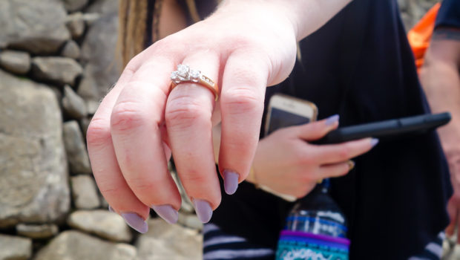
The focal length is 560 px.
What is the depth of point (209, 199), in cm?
36.6
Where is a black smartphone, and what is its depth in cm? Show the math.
Location: (388, 128)
Edges: (312, 142), (450, 118)
Size in the image = sqrt((450 - 312)**2 + (142 - 118)**2) = 140 px
Physical size ~ 14.0 cm
Distance from the camera = focal length * physical size / size in the image = 560 * 14.0 / 140 = 56.0 cm
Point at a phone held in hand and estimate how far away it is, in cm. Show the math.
Location: (286, 119)
Edges: (274, 195), (291, 96)
Size in the image = sqrt((291 - 274)**2 + (195 - 96)**2) = 100 px
Physical size ~ 10.5 cm
Distance from the camera = focal length * physical size / size in the image = 560 * 10.5 / 100 = 58.8 cm
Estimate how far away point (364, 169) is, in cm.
58.2
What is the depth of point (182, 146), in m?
0.354
